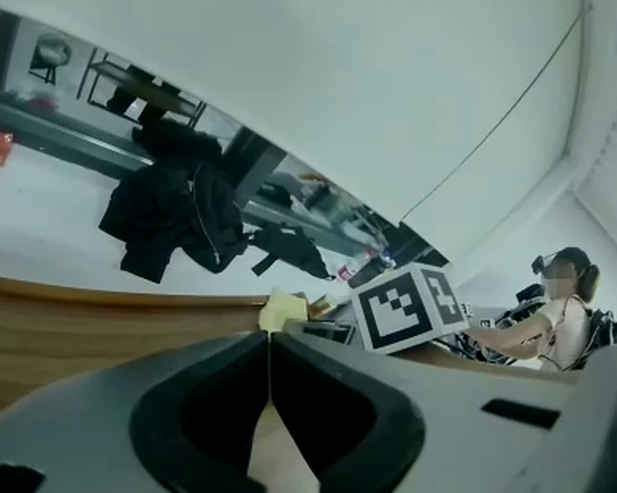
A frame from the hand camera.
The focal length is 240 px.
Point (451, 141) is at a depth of 38 inches.
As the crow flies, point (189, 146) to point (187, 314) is 29 inches.
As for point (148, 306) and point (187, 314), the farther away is point (187, 314).
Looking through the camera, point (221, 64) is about 16 inches away.
